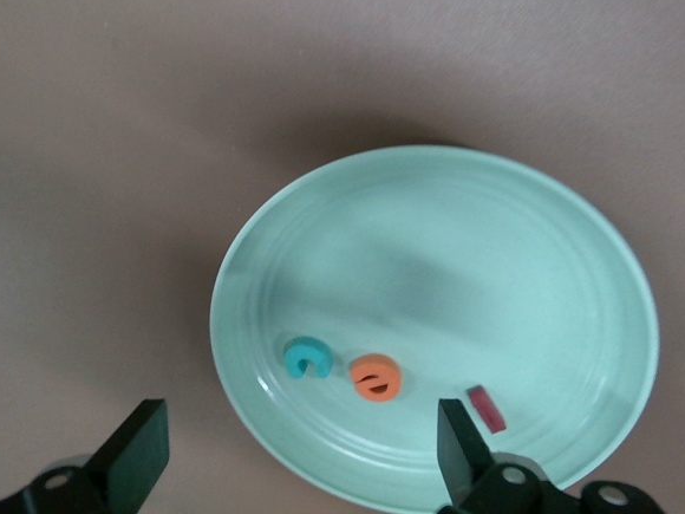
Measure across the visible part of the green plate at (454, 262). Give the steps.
Actual span: about 19.3 cm
Opposite edges: (218, 369), (646, 283)
Span in pixels = sqrt((646 - 218)^2 + (369 - 283)^2) = 437 px
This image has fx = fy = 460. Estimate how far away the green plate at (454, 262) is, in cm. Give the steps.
Distance from the camera = focal length * actual span / span in pixels = 460 * 19.3 / 437 = 20.3 cm
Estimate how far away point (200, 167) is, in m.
0.221
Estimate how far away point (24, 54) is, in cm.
21.5
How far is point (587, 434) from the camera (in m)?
0.217
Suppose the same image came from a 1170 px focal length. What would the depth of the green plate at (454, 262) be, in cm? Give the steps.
Distance from the camera = focal length * actual span / span in pixels = 1170 * 19.3 / 437 = 51.7 cm
